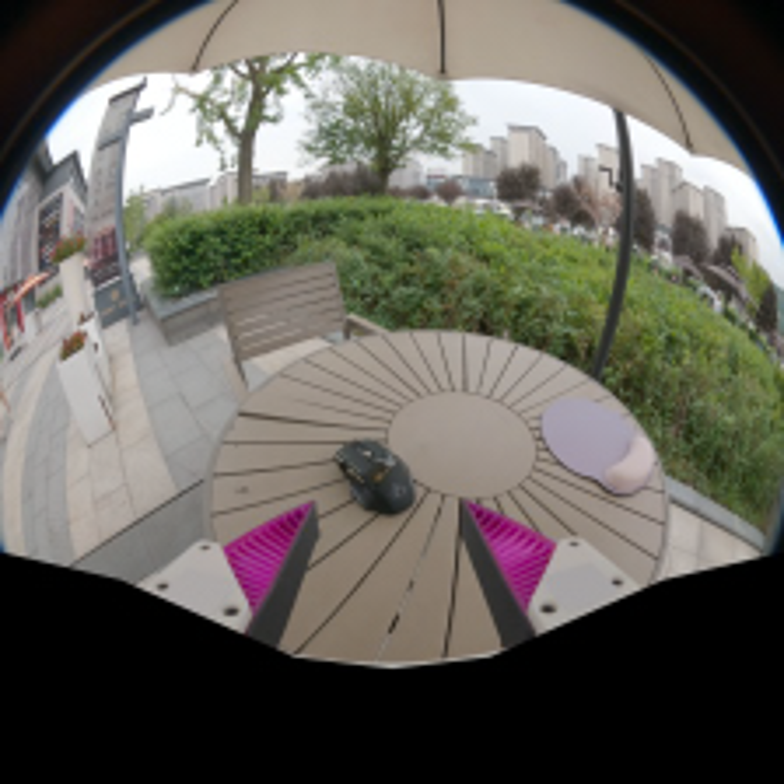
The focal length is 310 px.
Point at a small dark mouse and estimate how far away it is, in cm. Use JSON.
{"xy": [379, 481], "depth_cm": 35.8}
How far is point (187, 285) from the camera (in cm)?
259.8
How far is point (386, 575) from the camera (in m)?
0.290
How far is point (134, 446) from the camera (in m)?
1.375
